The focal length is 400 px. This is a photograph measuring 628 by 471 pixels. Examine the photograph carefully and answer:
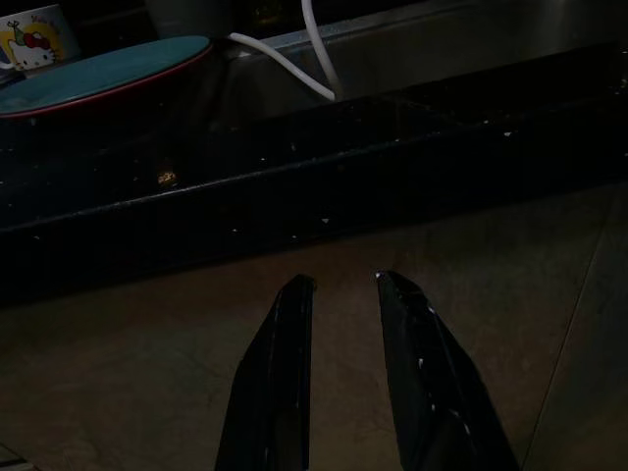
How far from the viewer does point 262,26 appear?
1.960ft

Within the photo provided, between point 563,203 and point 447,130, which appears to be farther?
point 563,203

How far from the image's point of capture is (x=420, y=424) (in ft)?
0.23

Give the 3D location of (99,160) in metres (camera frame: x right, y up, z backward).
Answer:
(-0.137, 0.046, -0.250)

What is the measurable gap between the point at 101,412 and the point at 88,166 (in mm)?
217

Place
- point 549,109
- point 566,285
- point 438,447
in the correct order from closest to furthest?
point 438,447 < point 549,109 < point 566,285

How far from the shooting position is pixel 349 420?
38.0 centimetres

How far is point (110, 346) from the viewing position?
0.28 m

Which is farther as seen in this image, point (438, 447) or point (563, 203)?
point (563, 203)

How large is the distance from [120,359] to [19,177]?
14.3 centimetres

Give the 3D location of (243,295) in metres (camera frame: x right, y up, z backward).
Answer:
(-0.049, -0.041, -0.264)

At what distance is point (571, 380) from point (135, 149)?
0.42m

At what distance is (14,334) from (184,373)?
118mm

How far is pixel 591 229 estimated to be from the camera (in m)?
0.26

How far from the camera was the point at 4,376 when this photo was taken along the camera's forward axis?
29.6 cm

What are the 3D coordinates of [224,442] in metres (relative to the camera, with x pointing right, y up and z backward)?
(-0.015, -0.033, -0.063)

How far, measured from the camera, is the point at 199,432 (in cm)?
36.8

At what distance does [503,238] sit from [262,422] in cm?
23.4

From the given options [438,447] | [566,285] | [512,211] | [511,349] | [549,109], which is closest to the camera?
[438,447]

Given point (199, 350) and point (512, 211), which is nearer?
point (512, 211)

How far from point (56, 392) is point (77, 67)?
0.37 meters

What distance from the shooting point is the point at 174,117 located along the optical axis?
33.0 cm

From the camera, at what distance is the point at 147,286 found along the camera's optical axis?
25.2 cm
